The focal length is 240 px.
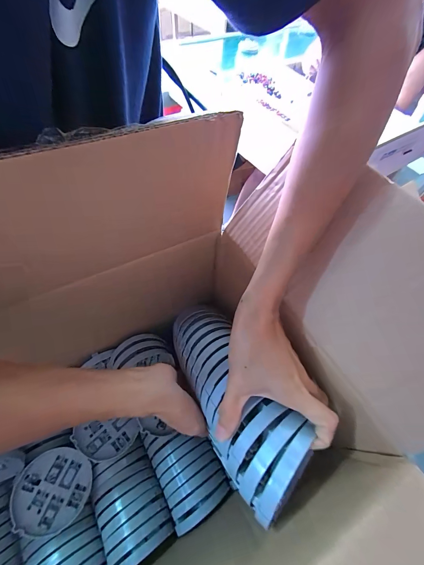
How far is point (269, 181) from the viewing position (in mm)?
278

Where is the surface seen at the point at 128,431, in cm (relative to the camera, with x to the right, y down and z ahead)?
(-14.8, 26.3, 43.1)

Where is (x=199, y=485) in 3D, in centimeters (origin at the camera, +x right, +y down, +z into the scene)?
(-2.1, 33.6, 40.3)

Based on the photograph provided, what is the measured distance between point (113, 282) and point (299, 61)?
1.477 meters

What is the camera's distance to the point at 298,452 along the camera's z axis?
8.77 inches

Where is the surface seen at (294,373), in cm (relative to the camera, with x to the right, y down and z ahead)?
(7.8, 8.6, 23.0)

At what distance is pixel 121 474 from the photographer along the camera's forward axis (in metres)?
0.414

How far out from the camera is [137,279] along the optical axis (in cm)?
34.8

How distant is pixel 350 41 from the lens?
0.533 ft

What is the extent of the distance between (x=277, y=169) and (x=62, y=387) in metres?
0.313

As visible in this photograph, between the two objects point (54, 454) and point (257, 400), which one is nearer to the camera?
point (257, 400)

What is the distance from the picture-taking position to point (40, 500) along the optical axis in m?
0.371

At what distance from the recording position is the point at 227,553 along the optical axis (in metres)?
0.416

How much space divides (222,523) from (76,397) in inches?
16.55

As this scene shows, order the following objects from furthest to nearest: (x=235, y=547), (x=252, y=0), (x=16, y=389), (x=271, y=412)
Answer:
(x=235, y=547), (x=271, y=412), (x=16, y=389), (x=252, y=0)

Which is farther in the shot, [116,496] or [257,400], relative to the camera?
[116,496]

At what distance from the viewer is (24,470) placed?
378 millimetres

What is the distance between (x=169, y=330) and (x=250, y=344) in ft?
0.866

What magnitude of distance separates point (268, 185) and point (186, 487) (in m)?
0.486

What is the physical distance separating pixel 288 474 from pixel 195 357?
0.510 feet

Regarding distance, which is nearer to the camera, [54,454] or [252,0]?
[252,0]

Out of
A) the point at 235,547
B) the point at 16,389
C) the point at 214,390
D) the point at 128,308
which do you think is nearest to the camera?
the point at 16,389

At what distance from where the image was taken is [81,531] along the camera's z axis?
38.5 cm
